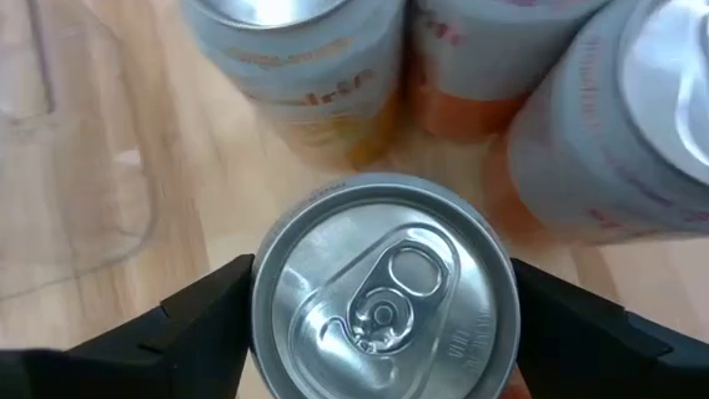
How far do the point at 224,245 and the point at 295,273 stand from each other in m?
0.14

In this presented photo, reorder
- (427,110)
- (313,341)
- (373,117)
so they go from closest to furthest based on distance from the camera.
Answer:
(313,341)
(373,117)
(427,110)

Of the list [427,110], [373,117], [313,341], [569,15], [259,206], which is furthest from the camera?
[259,206]

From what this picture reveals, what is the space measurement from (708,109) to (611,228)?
0.04 metres

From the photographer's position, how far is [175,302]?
0.08 meters

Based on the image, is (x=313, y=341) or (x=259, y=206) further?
(x=259, y=206)

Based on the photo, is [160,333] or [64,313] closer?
[160,333]

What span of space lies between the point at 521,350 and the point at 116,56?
261 mm

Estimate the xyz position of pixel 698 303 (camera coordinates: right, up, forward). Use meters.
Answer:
(0.160, -0.049, 0.190)

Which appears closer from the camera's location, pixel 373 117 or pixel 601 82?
pixel 601 82

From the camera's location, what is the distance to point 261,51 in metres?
0.11

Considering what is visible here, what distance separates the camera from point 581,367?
0.07 meters

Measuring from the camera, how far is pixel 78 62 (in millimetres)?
240

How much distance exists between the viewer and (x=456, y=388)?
0.275 ft

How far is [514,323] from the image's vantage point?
0.277 ft

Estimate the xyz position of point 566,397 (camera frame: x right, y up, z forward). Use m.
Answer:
(0.041, -0.038, 0.078)

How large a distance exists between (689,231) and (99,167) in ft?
0.86

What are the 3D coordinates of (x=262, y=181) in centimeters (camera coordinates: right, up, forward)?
(-5.0, 1.0, 21.7)

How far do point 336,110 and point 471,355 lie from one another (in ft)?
0.29

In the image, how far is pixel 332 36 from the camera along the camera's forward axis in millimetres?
107

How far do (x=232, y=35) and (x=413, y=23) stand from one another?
2.45 inches

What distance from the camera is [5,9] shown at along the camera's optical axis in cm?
25.3

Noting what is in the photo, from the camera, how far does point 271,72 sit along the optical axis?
0.370 ft
